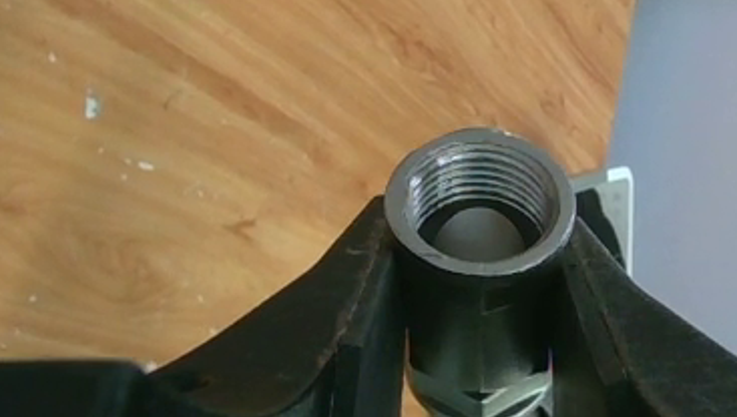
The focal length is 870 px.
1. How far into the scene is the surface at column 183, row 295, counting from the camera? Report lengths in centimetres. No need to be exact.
46 centimetres.
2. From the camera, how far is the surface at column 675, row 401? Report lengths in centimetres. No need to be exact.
7 centimetres.
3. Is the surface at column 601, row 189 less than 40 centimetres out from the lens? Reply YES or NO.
NO.
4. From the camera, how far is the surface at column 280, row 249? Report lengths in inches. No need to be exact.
20 inches.
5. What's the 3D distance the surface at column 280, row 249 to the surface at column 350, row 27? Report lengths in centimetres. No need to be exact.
15 centimetres.
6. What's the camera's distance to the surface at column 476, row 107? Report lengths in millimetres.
689 millimetres.
